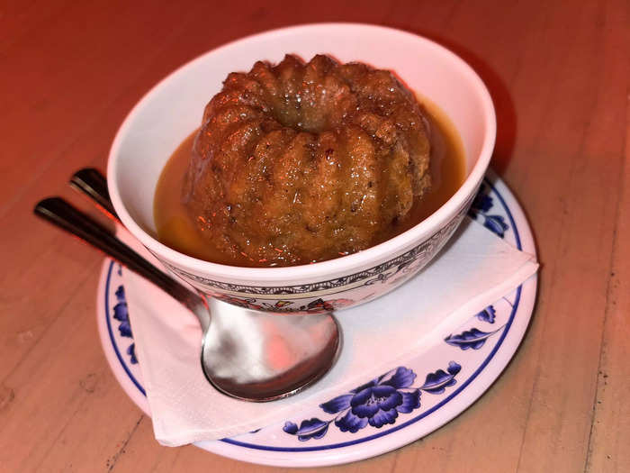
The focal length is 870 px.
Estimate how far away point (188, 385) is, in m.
0.32
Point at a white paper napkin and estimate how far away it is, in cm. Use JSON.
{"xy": [362, 338], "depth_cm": 32.1}
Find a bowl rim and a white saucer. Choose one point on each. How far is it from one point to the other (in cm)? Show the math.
Bowl rim: pixel (337, 262), depth ≈ 27.7 cm
White saucer: pixel (432, 369), depth ≈ 30.5 cm
Difference across the image ≈ 5.2 cm
Depth difference = 30.5 - 27.7 = 2.8 cm
Straight-line distance = √(difference across the image² + depth difference²) = √(5.2² + 2.8²) = 5.9 cm
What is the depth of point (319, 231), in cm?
30.2
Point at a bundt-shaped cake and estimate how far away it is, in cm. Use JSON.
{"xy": [305, 161], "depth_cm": 30.0}
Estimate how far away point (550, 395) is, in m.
0.30
